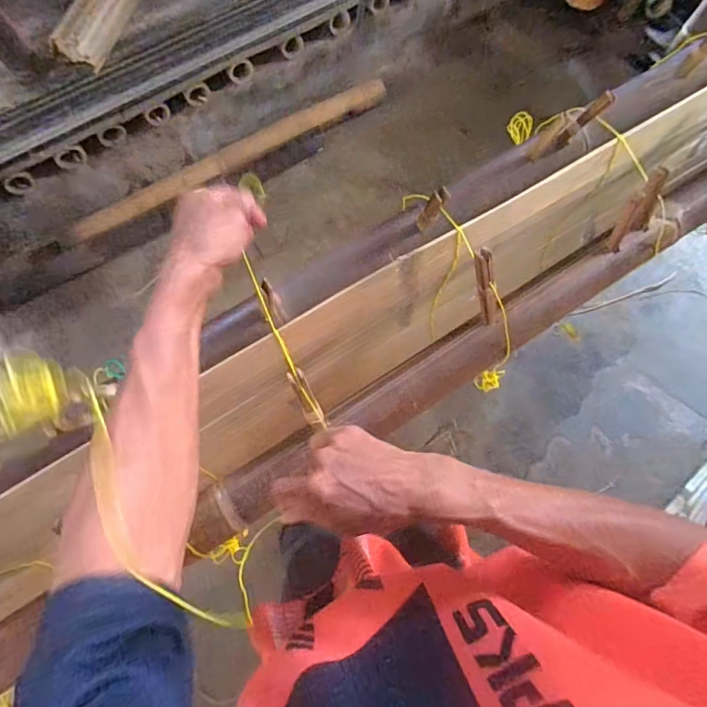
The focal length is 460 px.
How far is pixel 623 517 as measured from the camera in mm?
311

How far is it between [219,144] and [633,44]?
1448 mm

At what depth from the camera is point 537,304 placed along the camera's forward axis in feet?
1.452

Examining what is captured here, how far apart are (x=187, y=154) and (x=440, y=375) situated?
1303mm

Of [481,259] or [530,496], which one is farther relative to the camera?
[481,259]

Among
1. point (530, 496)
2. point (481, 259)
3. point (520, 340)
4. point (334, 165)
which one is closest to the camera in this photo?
point (530, 496)

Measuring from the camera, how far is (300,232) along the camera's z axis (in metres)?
1.464

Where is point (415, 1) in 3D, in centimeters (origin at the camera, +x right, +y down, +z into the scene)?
(19.0, -106.6, 134.0)

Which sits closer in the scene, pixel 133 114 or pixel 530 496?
pixel 530 496

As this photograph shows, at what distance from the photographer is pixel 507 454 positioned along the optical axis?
1215mm

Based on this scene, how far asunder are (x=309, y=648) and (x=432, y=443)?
87.8 centimetres

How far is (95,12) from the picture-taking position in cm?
97.0

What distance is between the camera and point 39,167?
1206 mm

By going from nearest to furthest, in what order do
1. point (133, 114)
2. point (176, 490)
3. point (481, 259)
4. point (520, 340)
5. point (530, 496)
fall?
1. point (176, 490)
2. point (530, 496)
3. point (481, 259)
4. point (520, 340)
5. point (133, 114)

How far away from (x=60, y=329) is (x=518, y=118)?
54.40 inches

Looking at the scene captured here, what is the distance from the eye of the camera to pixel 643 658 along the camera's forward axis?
0.785 feet

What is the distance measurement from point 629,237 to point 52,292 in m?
1.492

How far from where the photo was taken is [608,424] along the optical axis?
4.131 ft

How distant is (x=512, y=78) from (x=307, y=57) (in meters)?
0.763

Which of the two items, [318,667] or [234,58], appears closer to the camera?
[318,667]

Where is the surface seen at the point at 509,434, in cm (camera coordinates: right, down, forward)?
(41.7, 21.1, 123.3)

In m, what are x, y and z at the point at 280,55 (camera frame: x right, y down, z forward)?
(-0.205, -0.853, 1.276)

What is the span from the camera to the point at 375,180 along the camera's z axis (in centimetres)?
148.1
